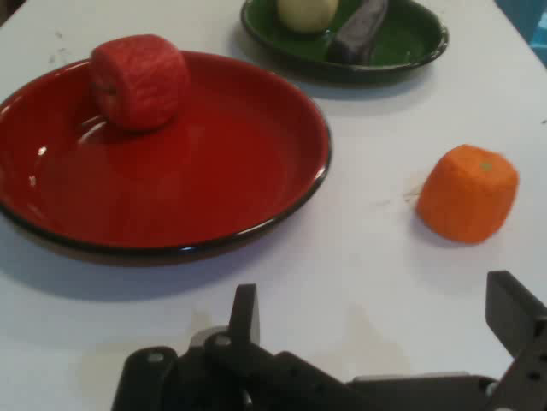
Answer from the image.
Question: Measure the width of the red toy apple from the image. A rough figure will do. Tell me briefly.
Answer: 7 cm, roughly.

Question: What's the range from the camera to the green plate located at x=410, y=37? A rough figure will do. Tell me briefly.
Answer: Maybe 58 cm.

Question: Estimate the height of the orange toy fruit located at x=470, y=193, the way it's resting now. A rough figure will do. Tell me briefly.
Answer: It's 6 cm tall.

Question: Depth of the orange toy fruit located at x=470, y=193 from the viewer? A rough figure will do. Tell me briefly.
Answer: The depth is 34 cm.

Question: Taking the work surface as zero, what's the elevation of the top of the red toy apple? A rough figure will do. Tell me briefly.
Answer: It reaches 7 cm.

